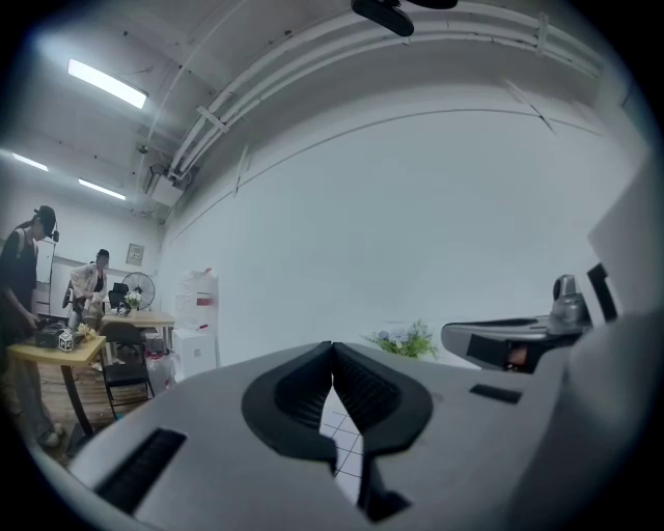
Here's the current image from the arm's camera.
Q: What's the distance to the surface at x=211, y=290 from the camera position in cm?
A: approximately 112.4 cm
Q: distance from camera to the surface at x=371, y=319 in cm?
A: approximately 59.9 cm
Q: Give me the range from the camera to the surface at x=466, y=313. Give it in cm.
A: approximately 45.1 cm
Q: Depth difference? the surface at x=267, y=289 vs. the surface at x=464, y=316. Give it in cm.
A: approximately 42.8 cm
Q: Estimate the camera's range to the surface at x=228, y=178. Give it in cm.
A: approximately 150.3 cm
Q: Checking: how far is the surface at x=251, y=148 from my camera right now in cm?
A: approximately 143.3 cm
